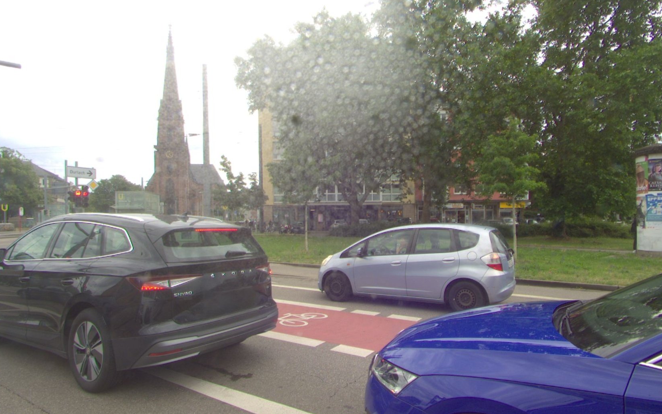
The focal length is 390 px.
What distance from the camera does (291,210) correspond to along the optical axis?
51.4 meters

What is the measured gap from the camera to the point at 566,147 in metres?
23.3

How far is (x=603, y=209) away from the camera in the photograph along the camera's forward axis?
22078 millimetres

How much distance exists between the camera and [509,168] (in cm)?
1286

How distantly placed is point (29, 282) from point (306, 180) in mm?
14914

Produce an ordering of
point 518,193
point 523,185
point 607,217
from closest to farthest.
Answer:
point 523,185, point 518,193, point 607,217

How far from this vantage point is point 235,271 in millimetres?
3875

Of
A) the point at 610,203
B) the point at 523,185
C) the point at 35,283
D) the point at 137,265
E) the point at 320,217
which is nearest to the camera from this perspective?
the point at 137,265

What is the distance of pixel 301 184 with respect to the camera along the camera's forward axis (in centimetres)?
1892

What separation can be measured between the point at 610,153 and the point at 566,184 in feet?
10.3

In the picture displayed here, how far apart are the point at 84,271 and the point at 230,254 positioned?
1295mm

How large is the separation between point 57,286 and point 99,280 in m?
0.56

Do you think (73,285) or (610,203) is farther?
(610,203)

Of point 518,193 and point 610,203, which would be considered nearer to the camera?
point 518,193

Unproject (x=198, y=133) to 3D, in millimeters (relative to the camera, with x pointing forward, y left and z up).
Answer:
(23423, 7757, 4117)

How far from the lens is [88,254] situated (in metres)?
4.13

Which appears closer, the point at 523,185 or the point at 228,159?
the point at 523,185

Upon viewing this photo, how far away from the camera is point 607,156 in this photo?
2434cm

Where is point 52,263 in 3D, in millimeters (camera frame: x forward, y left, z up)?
(4125, 2874, -558)

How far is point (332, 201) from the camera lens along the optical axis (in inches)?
1960

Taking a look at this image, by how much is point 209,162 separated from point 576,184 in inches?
867

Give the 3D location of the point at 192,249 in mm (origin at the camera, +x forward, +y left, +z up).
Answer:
(3646, 1273, -382)

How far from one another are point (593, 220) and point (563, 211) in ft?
10.1
